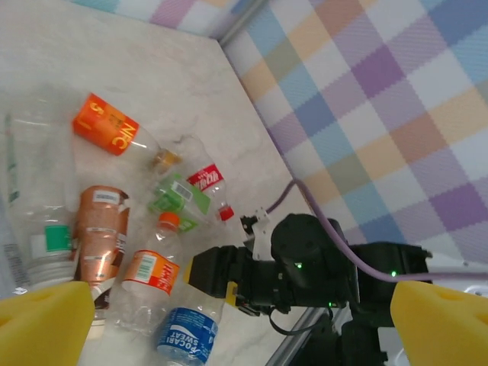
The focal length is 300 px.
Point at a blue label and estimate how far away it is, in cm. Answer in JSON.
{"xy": [188, 331], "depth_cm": 35.7}
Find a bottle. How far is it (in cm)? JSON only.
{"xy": [202, 174], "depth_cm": 48.8}
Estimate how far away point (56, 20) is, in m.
0.485
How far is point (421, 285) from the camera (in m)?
0.084
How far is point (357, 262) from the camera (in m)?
0.293
